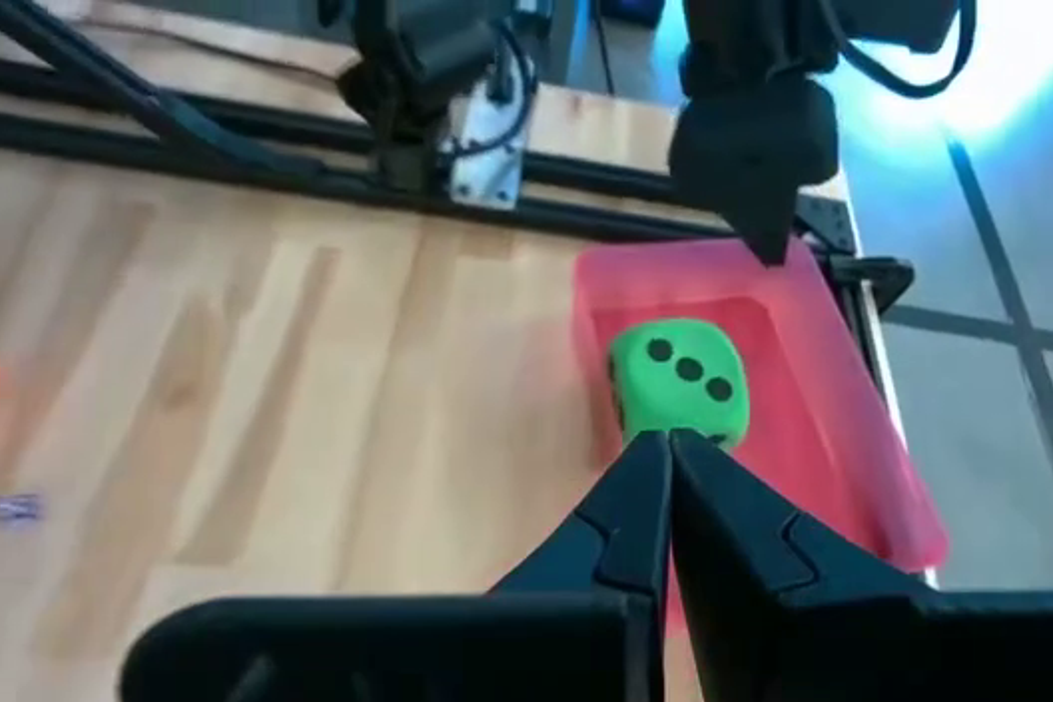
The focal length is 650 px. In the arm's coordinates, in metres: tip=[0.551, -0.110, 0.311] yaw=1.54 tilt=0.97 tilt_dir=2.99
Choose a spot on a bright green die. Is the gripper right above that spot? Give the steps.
Bright green die: at (677, 375)
Spot straight below the gripper: (540, 697)
Offset right in the picture ≈ 0.065 m
Offset up in the picture ≈ 0.166 m
Picture right, in the arm's axes = (cos(yaw), sin(yaw)) = (cos(1.54), sin(1.54)) = (0.031, 1.000)
Picture up, in the arm's axes = (-sin(yaw), cos(yaw)) = (-1.000, 0.031)
Move = offset right × picture right + offset up × picture up = 0.065 × (0.031, 1.000) + 0.166 × (-1.000, 0.031) = (-0.164, 0.070) m
Target = tip + move = (0.551, -0.110) + (-0.164, 0.070) = (0.387, -0.040) m
Length of the move = √((-0.164)² + 0.070²) = 0.178 m
Lined up (within 0.02 m)? 0.178 ≥ 0.02, so no
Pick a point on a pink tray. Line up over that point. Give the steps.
Pink tray: at (824, 449)
Spot straight below the gripper: (540, 697)
Offset right in the picture ≈ 0.201 m
Offset up in the picture ≈ 0.169 m
Picture right, in the arm's axes = (cos(yaw), sin(yaw)) = (cos(1.54), sin(1.54)) = (0.031, 1.000)
Picture up, in the arm's axes = (-sin(yaw), cos(yaw)) = (-1.000, 0.031)
Move = offset right × picture right + offset up × picture up = 0.201 × (0.031, 1.000) + 0.169 × (-1.000, 0.031) = (-0.163, 0.206) m
Target = tip + move = (0.551, -0.110) + (-0.163, 0.206) = (0.388, 0.096) m
Length of the move = √((-0.163)² + 0.206²) = 0.263 m
Lined up to begin with (within 0.02 m)? 0.263 ≥ 0.02, so no
